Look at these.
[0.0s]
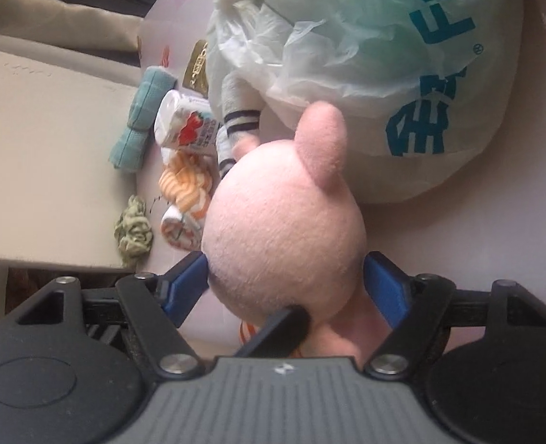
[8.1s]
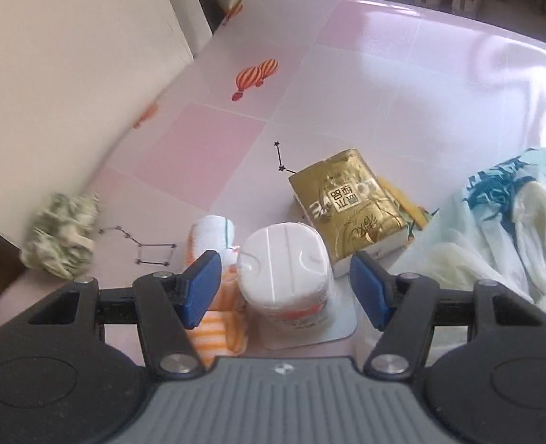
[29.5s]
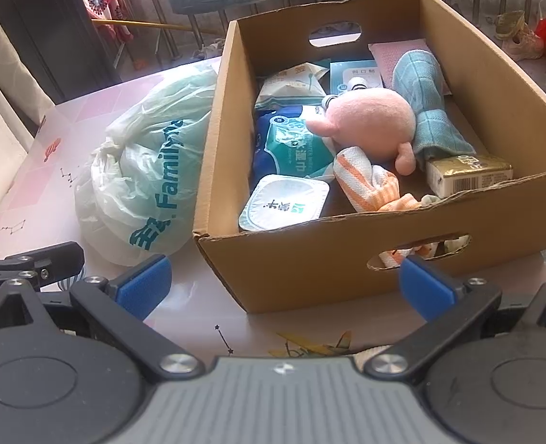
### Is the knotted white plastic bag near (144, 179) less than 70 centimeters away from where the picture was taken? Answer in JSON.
{"answer": true}

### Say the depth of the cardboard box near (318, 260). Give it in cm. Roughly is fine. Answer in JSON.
{"answer_cm": 25}

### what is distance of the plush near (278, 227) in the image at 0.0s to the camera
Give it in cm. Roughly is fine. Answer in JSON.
{"answer_cm": 12}

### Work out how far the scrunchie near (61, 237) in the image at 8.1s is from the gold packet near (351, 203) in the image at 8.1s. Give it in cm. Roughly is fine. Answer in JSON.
{"answer_cm": 25}

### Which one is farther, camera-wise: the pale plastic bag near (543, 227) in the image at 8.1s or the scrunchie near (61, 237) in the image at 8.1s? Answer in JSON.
{"answer": "scrunchie"}

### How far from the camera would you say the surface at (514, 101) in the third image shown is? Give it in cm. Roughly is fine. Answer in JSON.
{"answer_cm": 27}

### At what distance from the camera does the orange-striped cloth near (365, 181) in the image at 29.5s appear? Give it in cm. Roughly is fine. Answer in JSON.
{"answer_cm": 31}

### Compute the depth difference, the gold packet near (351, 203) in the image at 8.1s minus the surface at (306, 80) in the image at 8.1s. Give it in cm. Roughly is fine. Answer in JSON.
{"answer_cm": -13}

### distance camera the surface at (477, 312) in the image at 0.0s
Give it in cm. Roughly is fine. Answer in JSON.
{"answer_cm": 8}

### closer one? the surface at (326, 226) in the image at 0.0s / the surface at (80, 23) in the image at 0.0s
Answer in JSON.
{"answer": "surface at (326, 226) in the image at 0.0s"}

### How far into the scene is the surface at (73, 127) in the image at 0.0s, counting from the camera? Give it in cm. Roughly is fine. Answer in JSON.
{"answer_cm": 48}

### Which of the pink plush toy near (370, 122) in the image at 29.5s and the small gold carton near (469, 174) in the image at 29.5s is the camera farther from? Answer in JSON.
{"answer": "pink plush toy"}

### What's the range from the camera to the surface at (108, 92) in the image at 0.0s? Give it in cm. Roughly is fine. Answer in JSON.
{"answer_cm": 53}

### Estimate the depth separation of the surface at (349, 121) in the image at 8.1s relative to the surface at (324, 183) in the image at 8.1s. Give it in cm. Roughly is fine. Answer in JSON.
{"answer_cm": 8}

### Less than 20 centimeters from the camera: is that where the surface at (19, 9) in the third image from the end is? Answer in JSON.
{"answer": false}

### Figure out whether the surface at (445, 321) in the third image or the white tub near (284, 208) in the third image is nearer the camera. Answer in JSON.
{"answer": "surface at (445, 321) in the third image"}

